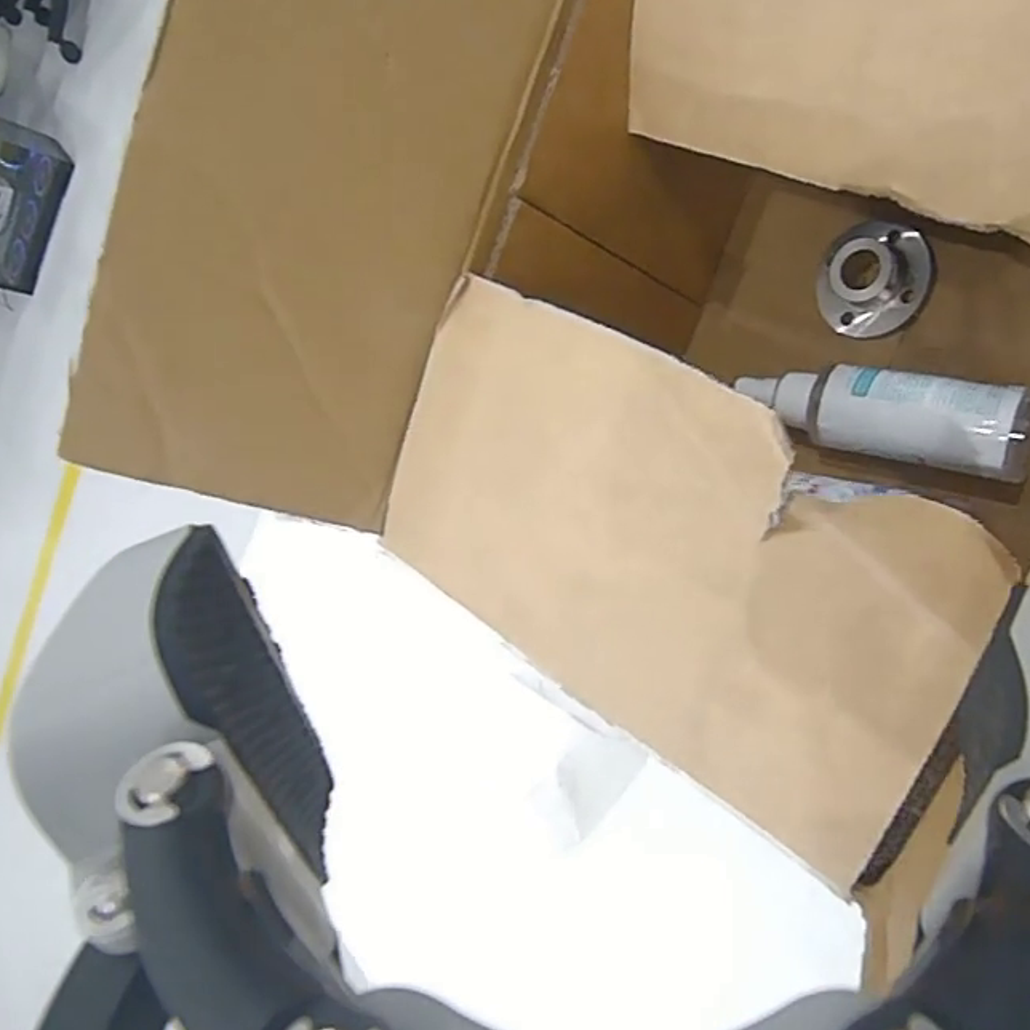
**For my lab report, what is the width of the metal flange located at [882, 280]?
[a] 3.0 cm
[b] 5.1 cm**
b

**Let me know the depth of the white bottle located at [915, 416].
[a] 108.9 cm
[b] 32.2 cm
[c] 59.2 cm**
b

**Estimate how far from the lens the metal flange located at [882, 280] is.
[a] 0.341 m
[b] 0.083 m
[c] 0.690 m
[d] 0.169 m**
a

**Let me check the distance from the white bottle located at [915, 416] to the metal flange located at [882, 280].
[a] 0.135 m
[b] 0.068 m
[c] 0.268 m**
b

